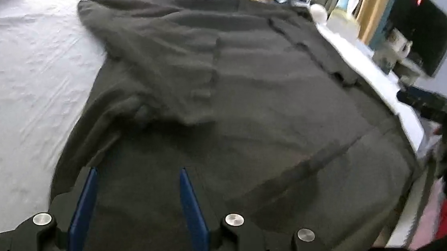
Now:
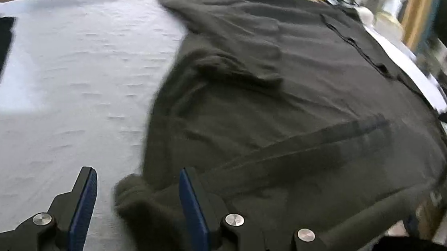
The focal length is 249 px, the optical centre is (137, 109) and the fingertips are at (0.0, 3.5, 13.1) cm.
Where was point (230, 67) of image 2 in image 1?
[151, 112]
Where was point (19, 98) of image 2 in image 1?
out of view
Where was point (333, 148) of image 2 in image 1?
[277, 203]
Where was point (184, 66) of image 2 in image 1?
[94, 115]
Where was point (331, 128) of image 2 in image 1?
[275, 179]
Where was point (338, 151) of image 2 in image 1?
[282, 207]
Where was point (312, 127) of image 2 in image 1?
[252, 180]
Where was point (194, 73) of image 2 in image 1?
[106, 125]
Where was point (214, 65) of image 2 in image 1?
[130, 112]
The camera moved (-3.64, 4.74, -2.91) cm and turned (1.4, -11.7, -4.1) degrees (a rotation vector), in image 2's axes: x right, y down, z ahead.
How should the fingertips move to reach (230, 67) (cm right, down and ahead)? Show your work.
Same point in image 1: (151, 112)
Lens distortion: small
Without the rotation = (151, 112) rotated by (-1.4, 11.7, 4.1) degrees = (203, 121)
Parallax in y = 121 - 67 = 54 px
Pixels from centre = 121 - 109 = 12 px
Depth = (focal length × move down - pixels from centre × move ahead) / parallax = (249 × 4.74 - 12 × (-2.91)) / 54 = (1180.26 - (-34.92)) / 54 = 1215.18 / 54 = 22.5 cm
Right of the camera ≈ 8.9 cm
Down from the camera ≈ -4.0 cm
Offset = (right, down, depth) - fingertips = (8.9, -4.0, 22.5) - (0.0, 3.5, 13.1) = (8.9, -7.5, 9.4) cm
Between the fingers? no
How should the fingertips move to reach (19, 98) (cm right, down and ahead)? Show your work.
Same point in image 1: out of view, so can't triangulate
Depth by eye ≈ 20.5 cm
Right of the camera ≈ -10.6 cm
Down from the camera ≈ -1.0 cm
Offset = (right, down, depth) - fingertips = (-10.6, -1.0, 20.5) - (0.0, 3.5, 13.1) = (-10.6, -4.5, 7.4) cm
Between the fingers? no
